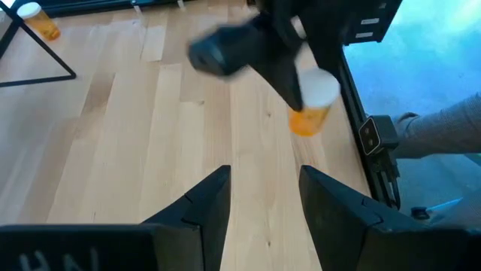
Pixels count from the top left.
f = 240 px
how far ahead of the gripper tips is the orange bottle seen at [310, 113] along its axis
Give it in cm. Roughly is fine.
about 13 centimetres

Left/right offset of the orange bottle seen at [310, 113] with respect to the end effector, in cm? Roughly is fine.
5 centimetres to the right

